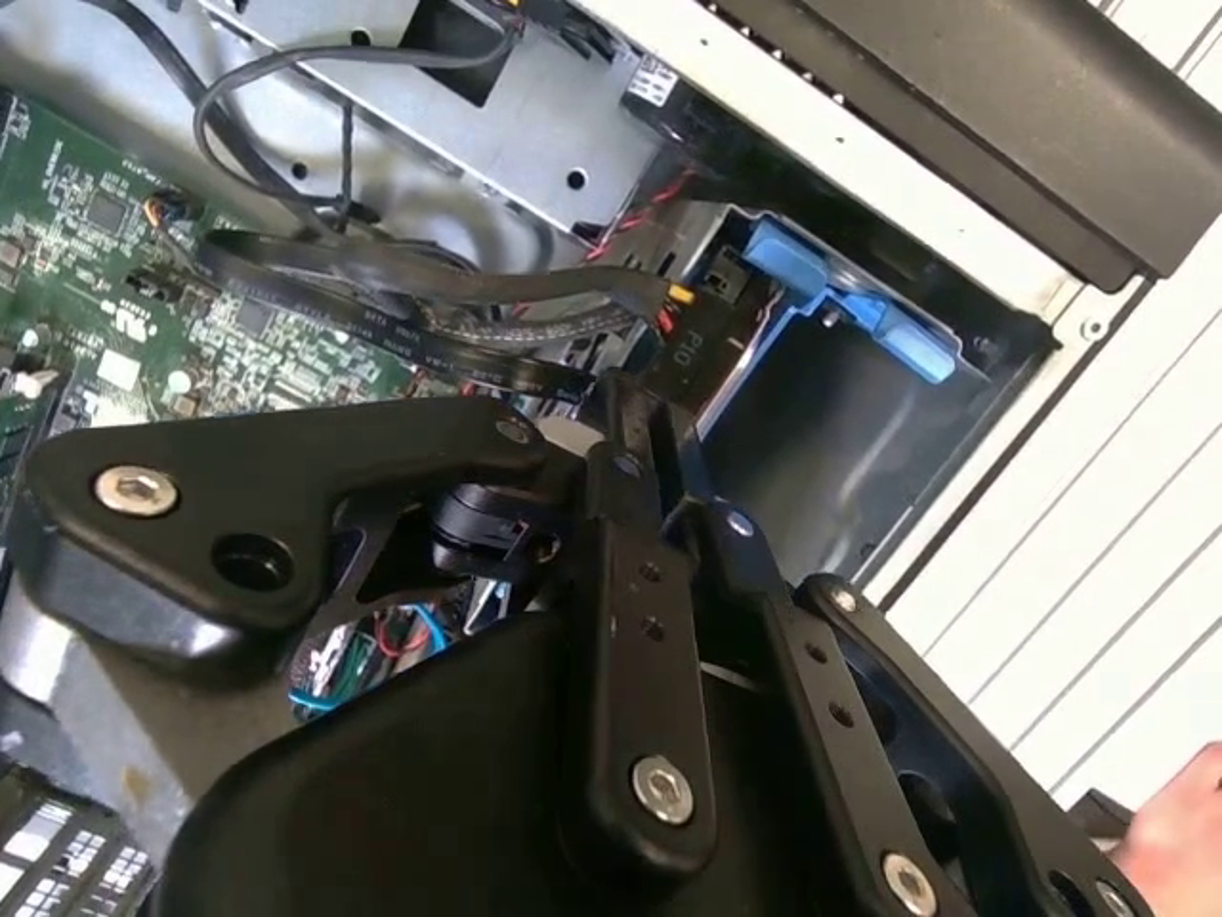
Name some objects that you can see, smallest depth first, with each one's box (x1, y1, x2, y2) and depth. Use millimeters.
- blue plastic latch: [745, 218, 959, 384]; 145 mm
- green circuit board: [0, 88, 418, 506]; 281 mm

